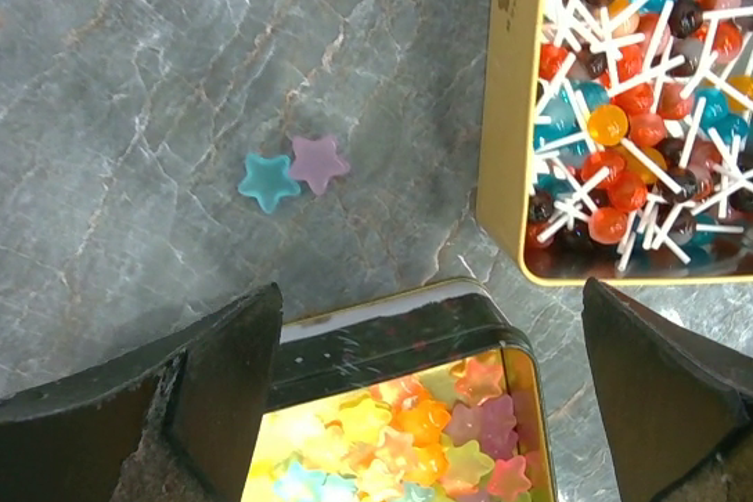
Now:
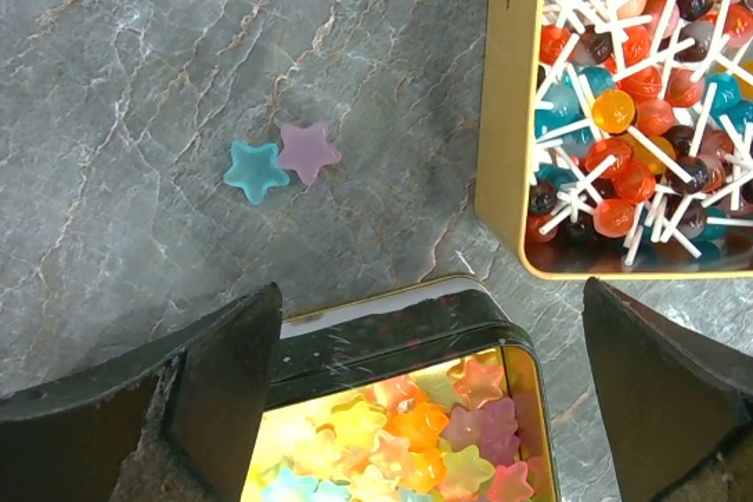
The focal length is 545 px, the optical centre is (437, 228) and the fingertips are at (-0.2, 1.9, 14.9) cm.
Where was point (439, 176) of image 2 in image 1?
[442, 185]
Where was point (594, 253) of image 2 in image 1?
[589, 259]
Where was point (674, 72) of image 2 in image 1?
[666, 87]
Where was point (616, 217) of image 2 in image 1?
[610, 225]
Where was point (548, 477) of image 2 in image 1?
[545, 471]
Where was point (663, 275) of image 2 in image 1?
[654, 281]
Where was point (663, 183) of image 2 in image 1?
[655, 192]
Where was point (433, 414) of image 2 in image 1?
[436, 410]
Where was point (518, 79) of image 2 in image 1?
[518, 98]
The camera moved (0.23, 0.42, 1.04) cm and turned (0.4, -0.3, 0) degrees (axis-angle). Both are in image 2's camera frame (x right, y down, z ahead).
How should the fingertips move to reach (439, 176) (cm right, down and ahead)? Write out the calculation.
Same point in image 1: (442, 185)
Lens distortion: small
Without the rotation = (442, 185) rotated by (-0.4, 0.3, 0) degrees = (445, 189)
Parallax in y = 189 - 176 = 13 px
Pixels from centre = 189 - 228 = -39 px
Depth = (focal length * move down - pixels from centre * move ahead) / parallax = (545 * 0.42 - (-39) * 1.04) / 13 = (228.9 - (-40.56)) / 13 = 269.46 / 13 = 20.7 cm
Right of the camera = (x - centre x) * depth / focal length = (439 - 437) * 20.7 / 545 = 0.1 cm
Down from the camera = (y - centre y) * depth / focal length = (176 - 228) * 20.7 / 545 = -2.0 cm
From the fingertips = (right, down, depth) - fingertips = (0.1, -2.0, 20.7) - (-0.2, 1.9, 14.9) = (0.3, -3.9, 5.8) cm
If I closed now, would that point be between the fingertips? no
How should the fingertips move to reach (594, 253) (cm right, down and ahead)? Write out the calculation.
Same point in image 1: (589, 259)
Lens distortion: small
Without the rotation = (589, 259) rotated by (-0.4, 0.3, 0) degrees = (592, 263)
Parallax in y = 263 - 253 = 10 px
Pixels from centre = 263 - 228 = 35 px
Depth = (focal length * move down - pixels from centre * move ahead) / parallax = (545 * 0.42 - 35 * 1.04) / 10 = (228.9 - 36.4) / 10 = 192.5 / 10 = 19.2 cm
Right of the camera = (x - centre x) * depth / focal length = (594 - 437) * 19.2 / 545 = 5.5 cm
Down from the camera = (y - centre y) * depth / focal length = (253 - 228) * 19.2 / 545 = 0.9 cm
From the fingertips = (right, down, depth) - fingertips = (5.5, 0.9, 19.2) - (-0.2, 1.9, 14.9) = (5.7, -1.0, 4.3) cm
If I closed now, would that point be between the fingertips? no
